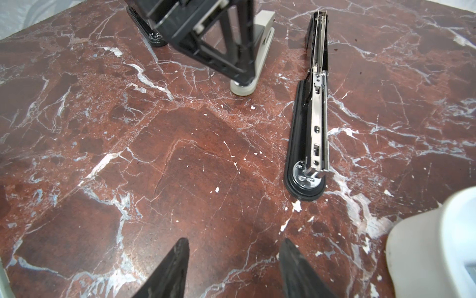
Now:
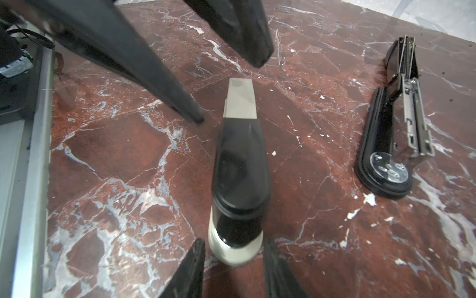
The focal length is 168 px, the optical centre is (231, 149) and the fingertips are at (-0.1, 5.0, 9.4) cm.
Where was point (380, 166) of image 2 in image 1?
[300, 175]
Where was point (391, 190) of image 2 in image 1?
[310, 195]
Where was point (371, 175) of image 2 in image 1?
[294, 186]
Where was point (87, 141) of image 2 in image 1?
[39, 243]
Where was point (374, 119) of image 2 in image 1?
[297, 122]
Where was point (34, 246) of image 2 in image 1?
out of view
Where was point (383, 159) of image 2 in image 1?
[303, 168]
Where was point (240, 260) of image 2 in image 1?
out of view
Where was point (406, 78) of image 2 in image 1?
[318, 72]
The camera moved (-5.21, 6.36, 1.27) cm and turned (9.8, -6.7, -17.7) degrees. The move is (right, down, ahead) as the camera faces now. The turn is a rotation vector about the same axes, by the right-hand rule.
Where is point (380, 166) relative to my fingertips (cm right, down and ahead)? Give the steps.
Match in image 1: (300, 175)
Lens distortion: small
Corrected for the turn = (300, 175) rotated by (-9.8, 6.7, 17.7) degrees = (311, 233)
Disparity in x = 311 - 380 = -69 px
Pixels from centre = 311 - 231 = 80 px
Depth = (focal length · move right - pixels from centre · move ahead) / disparity = (168 · (-5.21) - 80 · 1.27) / (-69) = (-875.28 - 101.6) / (-69) = -976.88 / (-69) = 14.2 cm
Right of the camera = (x - centre x) · depth / focal length = (380 - 231) · 14.2 / 168 = 12.6 cm
Down from the camera = (y - centre y) · depth / focal length = (166 - 149) · 14.2 / 168 = 1.4 cm
From the fingertips = (right, down, depth) - fingertips = (12.6, 1.4, 14.2) - (-0.1, 5.0, 9.4) = (12.7, -3.6, 4.8) cm
Between the fingers? no
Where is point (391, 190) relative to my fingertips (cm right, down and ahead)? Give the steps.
Match in image 1: (310, 195)
Lens distortion: small
Corrected for the turn = (310, 195) rotated by (-9.8, 6.7, 17.7) degrees = (317, 261)
Disparity in x = 317 - 391 = -74 px
Pixels from centre = 317 - 231 = 86 px
Depth = (focal length · move right - pixels from centre · move ahead) / disparity = (168 · (-5.21) - 86 · 1.27) / (-74) = (-875.28 - 109.22) / (-74) = -984.5 / (-74) = 13.3 cm
Right of the camera ≈ 12.7 cm
Down from the camera ≈ 3.0 cm
From the fingertips = (right, down, depth) - fingertips = (12.7, 3.0, 13.3) - (-0.1, 5.0, 9.4) = (12.8, -2.0, 3.9) cm
Between the fingers? no
